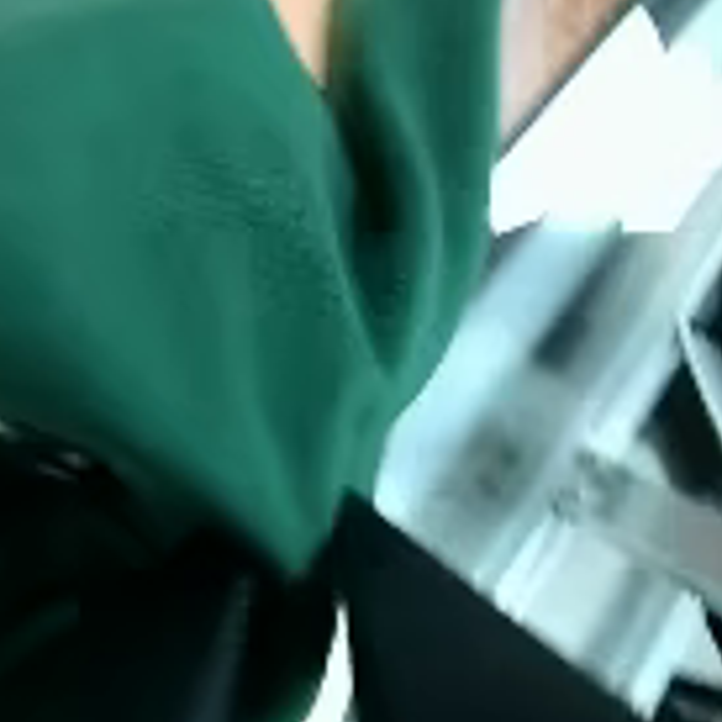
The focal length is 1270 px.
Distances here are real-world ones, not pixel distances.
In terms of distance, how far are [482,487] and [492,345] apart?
0.061 meters

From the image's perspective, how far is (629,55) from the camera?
62.2 centimetres

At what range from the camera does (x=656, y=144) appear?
2.087 ft

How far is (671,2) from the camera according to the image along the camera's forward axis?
65.5 centimetres

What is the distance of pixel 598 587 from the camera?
0.609 m

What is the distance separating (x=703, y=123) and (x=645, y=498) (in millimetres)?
226

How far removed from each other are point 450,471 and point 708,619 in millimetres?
221

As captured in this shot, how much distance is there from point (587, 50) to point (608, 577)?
0.251m

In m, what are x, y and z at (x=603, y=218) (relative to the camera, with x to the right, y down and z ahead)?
(0.114, -0.067, 0.603)

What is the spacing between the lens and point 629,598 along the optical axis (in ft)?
2.077

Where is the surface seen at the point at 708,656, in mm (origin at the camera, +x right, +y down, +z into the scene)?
(183, 156, 681)

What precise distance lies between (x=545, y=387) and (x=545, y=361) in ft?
0.039

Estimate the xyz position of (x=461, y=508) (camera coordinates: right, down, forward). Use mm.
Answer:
(42, 62, 534)

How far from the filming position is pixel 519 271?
556 millimetres

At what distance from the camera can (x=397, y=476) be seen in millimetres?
501

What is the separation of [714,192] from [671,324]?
9.1cm

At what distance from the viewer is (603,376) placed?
60.2 cm

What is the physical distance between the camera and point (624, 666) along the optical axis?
0.627 meters
